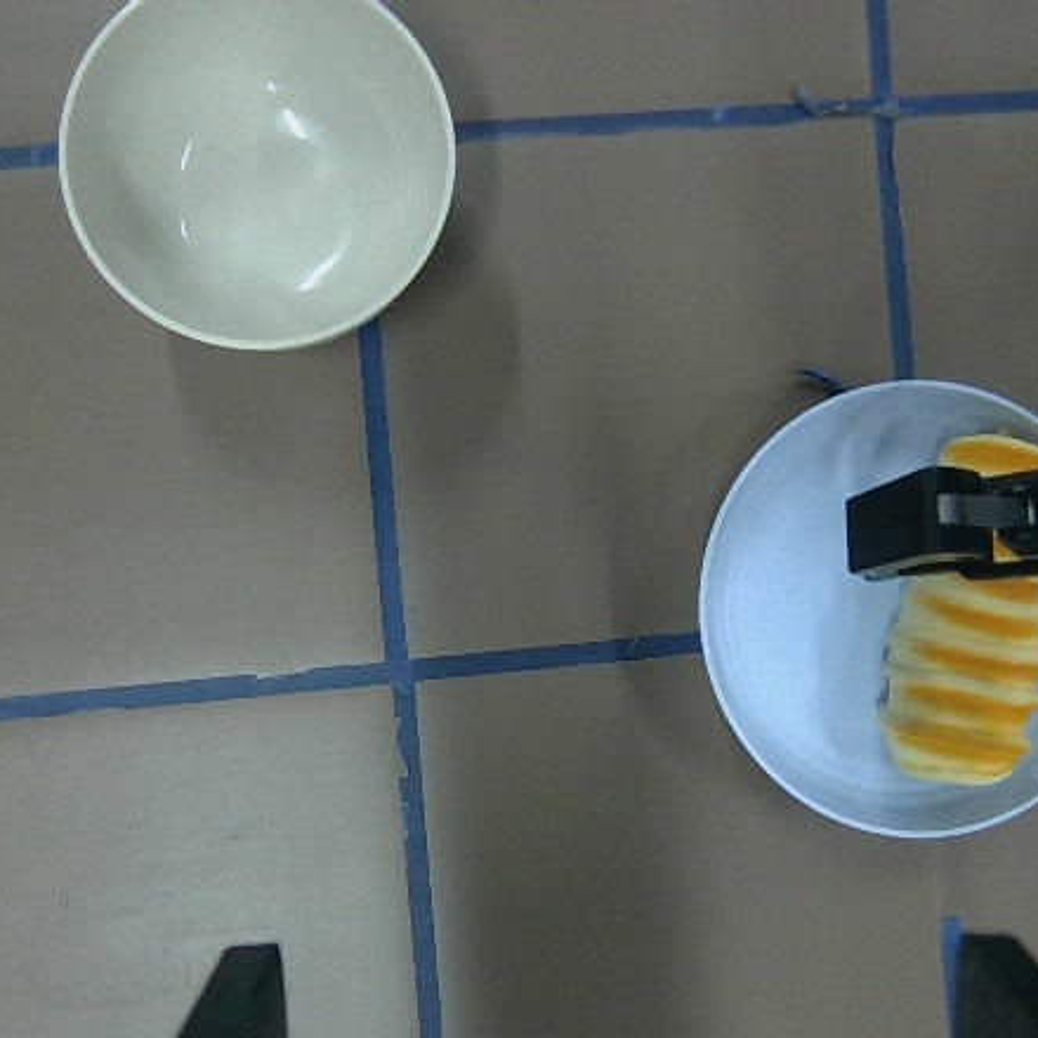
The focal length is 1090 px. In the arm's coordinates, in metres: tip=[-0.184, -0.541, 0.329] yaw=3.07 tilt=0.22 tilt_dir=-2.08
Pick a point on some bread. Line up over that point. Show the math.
Bread: at (970, 659)
Going straight down, the gripper lands at: (493, 766)
Offset right in the picture ≈ 0.201 m
Offset up in the picture ≈ 0.044 m
Picture right, in the arm's axes = (cos(yaw), sin(yaw)) = (cos(3.07), sin(3.07)) = (-0.997, 0.072)
Picture up, in the arm's axes = (-sin(yaw), cos(yaw)) = (-0.072, -0.997)
Move = offset right × picture right + offset up × picture up = 0.201 × (-0.997, 0.072) + 0.044 × (-0.072, -0.997) = (-0.204, -0.029) m
Goal = tip + move = (-0.184, -0.541) + (-0.204, -0.029) = (-0.388, -0.570) m
Distance to move = √((-0.204)² + (-0.029)²) = 0.206 m
Lined up already (within 0.02 m)? 0.206 ≥ 0.02, so no
